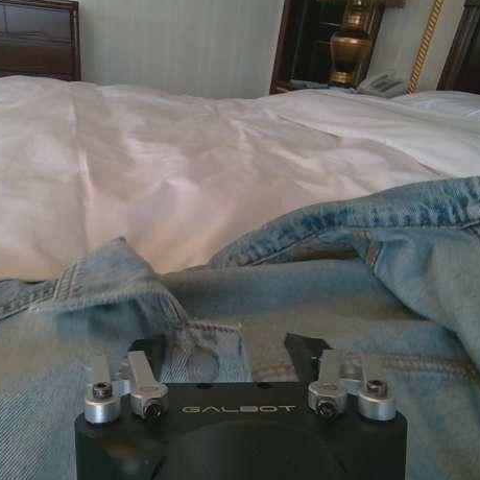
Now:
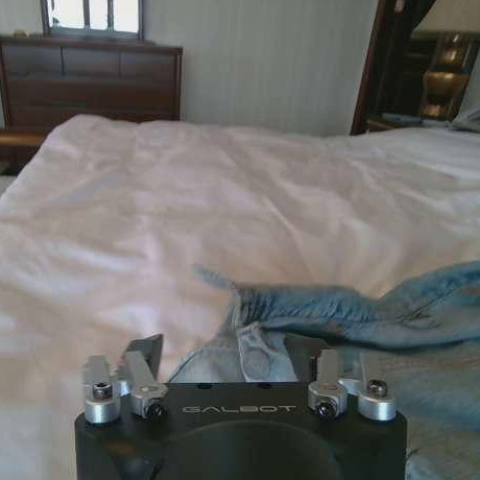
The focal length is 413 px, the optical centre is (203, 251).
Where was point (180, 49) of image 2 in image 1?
[74, 4]
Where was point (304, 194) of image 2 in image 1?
[145, 152]
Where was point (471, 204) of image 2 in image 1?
[340, 161]
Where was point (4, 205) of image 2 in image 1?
out of view
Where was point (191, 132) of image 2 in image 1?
[51, 87]
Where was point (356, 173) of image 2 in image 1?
[230, 132]
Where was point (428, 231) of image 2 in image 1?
[277, 191]
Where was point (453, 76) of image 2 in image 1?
[358, 42]
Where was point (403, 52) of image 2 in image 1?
[316, 19]
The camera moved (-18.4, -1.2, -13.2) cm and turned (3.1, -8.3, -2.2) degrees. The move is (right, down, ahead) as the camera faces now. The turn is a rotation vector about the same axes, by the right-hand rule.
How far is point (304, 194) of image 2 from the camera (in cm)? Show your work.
Same point in image 1: (145, 152)
Lens distortion: small
Corrected for the turn = (145, 152) rotated by (-3.1, 8.3, 2.2) degrees = (209, 175)
Parallax in x = 209 - 304 = -95 px
Pixels from centre = 209 - 203 = 6 px
Depth = (focal length × move right - pixels from centre × move ahead) / parallax = (413 × (-18.4) - 6 × (-13.2)) / (-95) = (-7599.2 - (-79.2)) / (-95) = -7520 / (-95) = 79.2 cm
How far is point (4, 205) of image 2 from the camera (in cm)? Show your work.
Same point in image 1: out of view, so can't triangulate
Depth ≈ 62.5 cm
